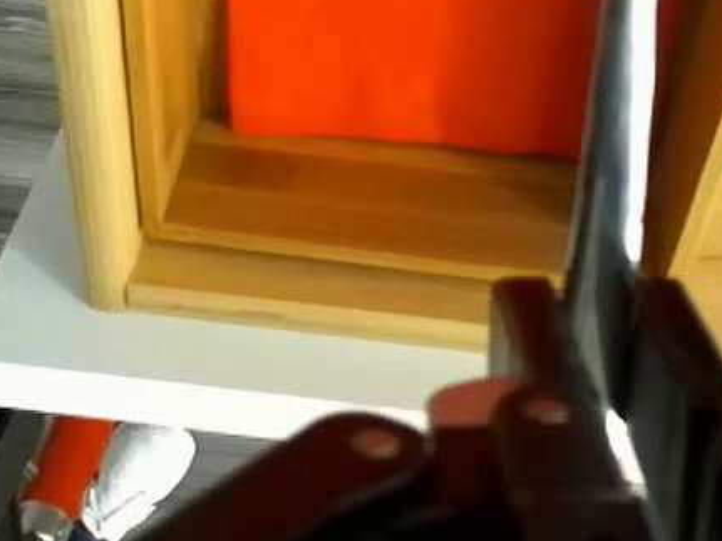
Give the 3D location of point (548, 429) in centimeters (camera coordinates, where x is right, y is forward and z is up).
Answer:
(1.9, 12.5, -1.6)

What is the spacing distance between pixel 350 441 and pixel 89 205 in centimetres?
21.9

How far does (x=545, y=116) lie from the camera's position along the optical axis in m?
0.368

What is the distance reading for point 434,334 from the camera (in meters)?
0.343

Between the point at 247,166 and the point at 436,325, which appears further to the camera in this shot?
the point at 247,166

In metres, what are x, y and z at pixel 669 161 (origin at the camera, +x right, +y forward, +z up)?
(0.088, 0.350, 0.031)

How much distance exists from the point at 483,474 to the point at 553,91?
252mm

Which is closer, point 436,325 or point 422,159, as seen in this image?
point 436,325

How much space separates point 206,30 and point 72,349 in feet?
0.331

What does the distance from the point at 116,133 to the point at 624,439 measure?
18.9cm

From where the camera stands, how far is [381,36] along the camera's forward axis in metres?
0.353

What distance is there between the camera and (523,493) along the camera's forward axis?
108 millimetres

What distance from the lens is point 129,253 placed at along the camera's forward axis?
13.55 inches

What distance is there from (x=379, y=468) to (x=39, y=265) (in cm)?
26.7

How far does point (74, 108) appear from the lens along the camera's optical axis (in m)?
0.302

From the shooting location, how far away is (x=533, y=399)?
13.0 cm

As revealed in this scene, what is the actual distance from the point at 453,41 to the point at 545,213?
57 millimetres

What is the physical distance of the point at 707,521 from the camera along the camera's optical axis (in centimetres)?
13.4

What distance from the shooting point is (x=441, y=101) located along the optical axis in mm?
367

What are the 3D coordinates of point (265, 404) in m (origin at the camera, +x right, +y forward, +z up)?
(-0.026, 0.337, -0.036)
